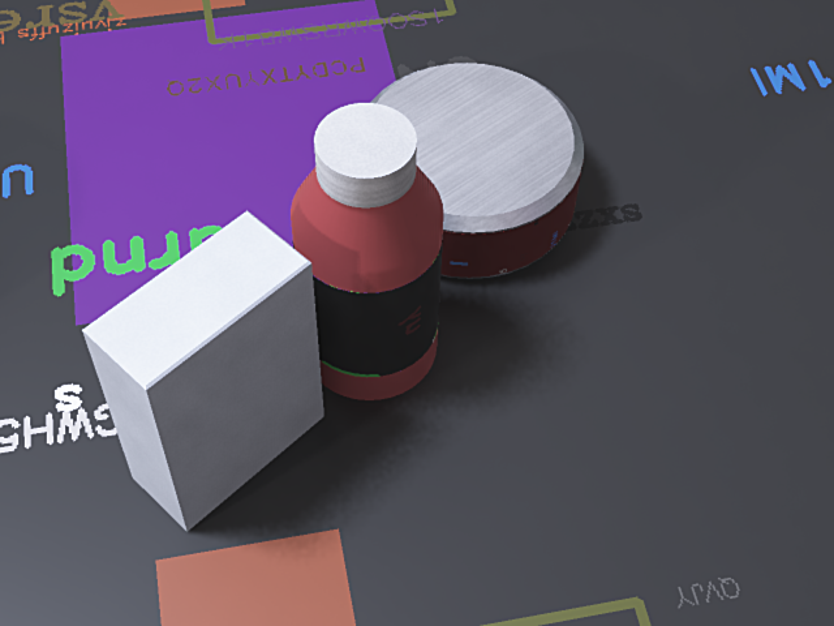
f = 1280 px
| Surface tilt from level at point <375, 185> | 90° |
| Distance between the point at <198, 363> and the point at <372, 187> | 70 mm |
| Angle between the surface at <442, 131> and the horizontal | 0° |
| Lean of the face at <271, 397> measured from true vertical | 0° |
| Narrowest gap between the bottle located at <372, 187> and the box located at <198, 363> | 9 mm |
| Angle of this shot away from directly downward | 36° |
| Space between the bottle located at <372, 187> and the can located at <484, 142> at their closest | 11 mm |
